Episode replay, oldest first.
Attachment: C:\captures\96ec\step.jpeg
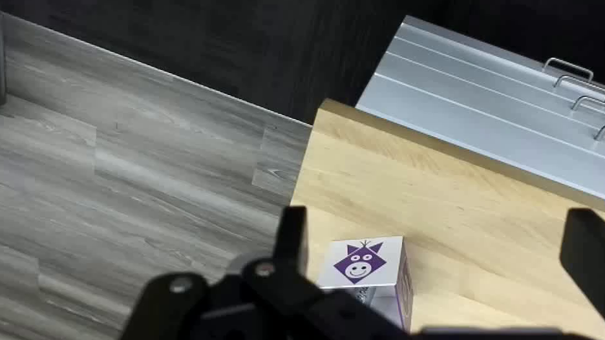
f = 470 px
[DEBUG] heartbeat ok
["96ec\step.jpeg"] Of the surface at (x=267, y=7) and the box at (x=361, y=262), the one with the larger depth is the surface at (x=267, y=7).
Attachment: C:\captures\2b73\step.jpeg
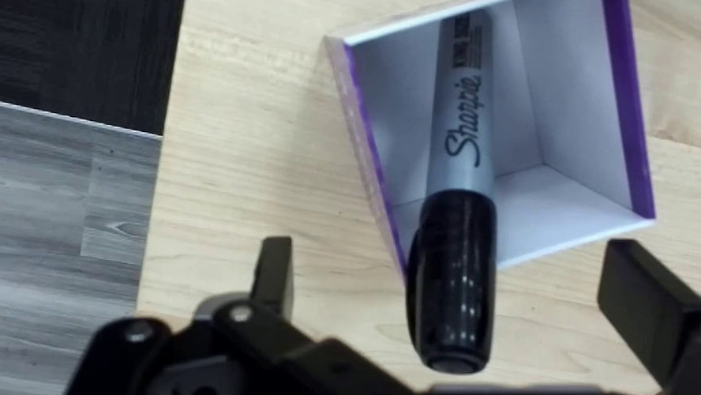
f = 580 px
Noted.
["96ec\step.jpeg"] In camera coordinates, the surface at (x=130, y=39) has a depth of 1.4 m.
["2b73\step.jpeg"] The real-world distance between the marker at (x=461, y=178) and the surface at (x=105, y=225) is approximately 1.1 m.
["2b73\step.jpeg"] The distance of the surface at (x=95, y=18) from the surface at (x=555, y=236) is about 1.0 m.
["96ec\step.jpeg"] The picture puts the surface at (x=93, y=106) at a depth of 1.6 m.
